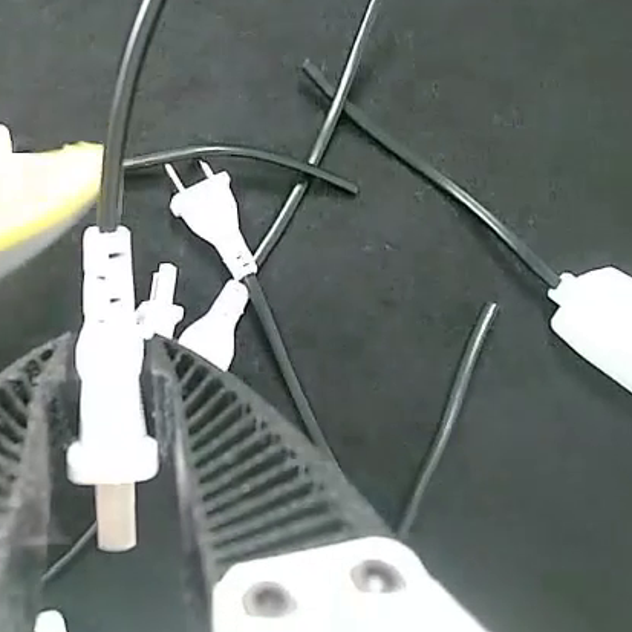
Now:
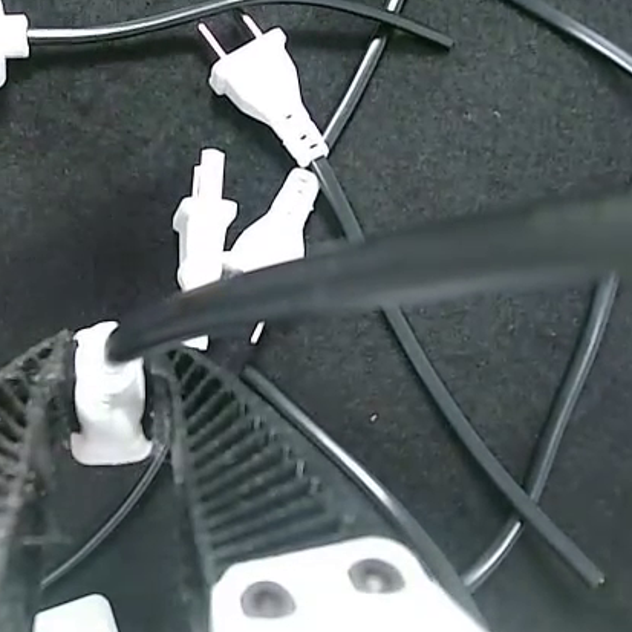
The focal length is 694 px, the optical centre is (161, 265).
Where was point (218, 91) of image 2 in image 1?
[176, 213]
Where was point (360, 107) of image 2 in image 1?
[284, 236]
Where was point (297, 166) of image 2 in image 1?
[232, 278]
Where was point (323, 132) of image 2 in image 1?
[254, 253]
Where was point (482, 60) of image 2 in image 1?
[379, 205]
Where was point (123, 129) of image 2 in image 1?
hidden
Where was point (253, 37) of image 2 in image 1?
[205, 177]
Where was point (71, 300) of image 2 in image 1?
hidden
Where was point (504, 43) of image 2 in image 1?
[396, 193]
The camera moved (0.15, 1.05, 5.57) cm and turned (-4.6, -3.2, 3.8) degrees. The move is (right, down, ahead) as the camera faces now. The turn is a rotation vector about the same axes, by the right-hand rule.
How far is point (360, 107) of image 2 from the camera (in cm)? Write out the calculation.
Same point in image 1: (284, 236)
Lens distortion: small
Without the rotation = (284, 236) rotated by (4.6, 3.2, -3.8) degrees = (321, 170)
Parallax in y = 170 − 107 = 63 px
Pixels from centre = 170 − 265 = -95 px
Depth = (focal length × move down − pixels from centre × move ahead) / parallax = (694 × 1.05 − (-95) × 5.57) / 63 = (728.7 − (-529.15)) / 63 = 1257.85 / 63 = 20.0 cm
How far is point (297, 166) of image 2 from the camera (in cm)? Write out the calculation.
Same point in image 1: (232, 278)
Lens distortion: small
Without the rotation = (232, 278) rotated by (4.6, 3.2, -3.8) degrees = (270, 216)
Parallax in y = 216 − 166 = 50 px
Pixels from centre = 216 − 265 = -49 px
Depth = (focal length × move down − pixels from centre × move ahead) / parallax = (694 × 1.05 − (-49) × 5.57) / 50 = (728.7 − (-272.93)) / 50 = 1001.63 / 50 = 20.0 cm
